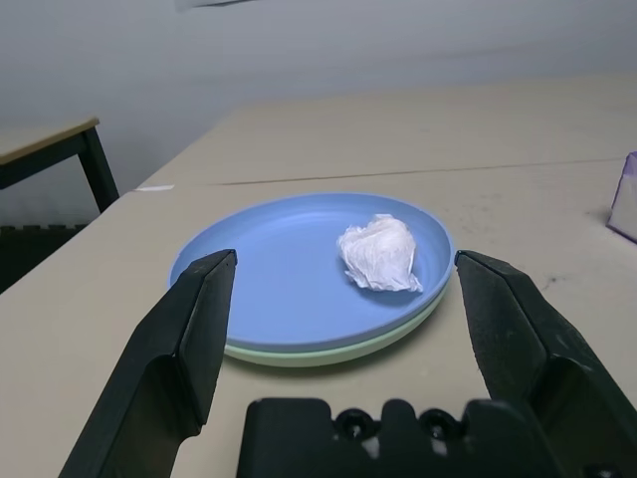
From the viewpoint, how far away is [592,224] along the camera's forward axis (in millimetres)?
332

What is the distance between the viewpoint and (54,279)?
1.145 feet

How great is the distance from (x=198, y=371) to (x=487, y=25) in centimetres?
144.0

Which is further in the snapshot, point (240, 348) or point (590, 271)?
point (590, 271)

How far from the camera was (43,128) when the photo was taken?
3.662 ft

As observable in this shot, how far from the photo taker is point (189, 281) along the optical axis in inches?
3.83

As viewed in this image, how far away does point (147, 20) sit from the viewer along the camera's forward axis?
4.293ft

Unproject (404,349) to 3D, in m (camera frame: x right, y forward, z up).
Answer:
(0.051, 0.229, -0.063)

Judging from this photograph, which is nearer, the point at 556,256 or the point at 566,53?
the point at 556,256

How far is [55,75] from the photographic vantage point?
1.432 m

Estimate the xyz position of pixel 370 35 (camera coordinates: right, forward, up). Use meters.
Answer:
(0.173, 1.260, 0.664)

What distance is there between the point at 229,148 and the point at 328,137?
0.594ft

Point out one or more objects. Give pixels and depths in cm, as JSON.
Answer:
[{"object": "pale green plate", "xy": [328, 352], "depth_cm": 20.3}]

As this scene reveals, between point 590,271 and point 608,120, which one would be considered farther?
point 608,120

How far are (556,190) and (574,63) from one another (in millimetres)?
1144

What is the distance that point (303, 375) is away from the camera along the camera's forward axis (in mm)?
220

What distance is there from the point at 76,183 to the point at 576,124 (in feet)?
6.189

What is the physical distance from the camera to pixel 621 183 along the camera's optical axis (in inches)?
11.99
